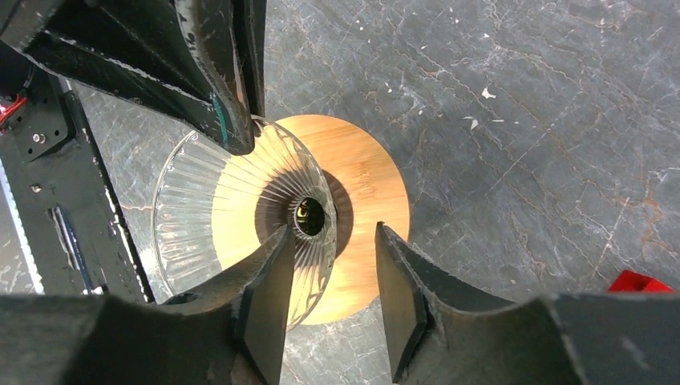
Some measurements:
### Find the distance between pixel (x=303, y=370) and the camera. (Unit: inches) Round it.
It's roughly 12 inches from the lens.

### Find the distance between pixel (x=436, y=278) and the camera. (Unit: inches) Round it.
It's roughly 3 inches from the lens.

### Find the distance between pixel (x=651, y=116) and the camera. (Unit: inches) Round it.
It's roughly 9 inches from the lens.

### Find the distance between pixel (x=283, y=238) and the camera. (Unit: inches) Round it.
It's roughly 5 inches from the lens.

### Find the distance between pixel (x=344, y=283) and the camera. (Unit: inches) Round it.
It's roughly 8 inches from the lens.

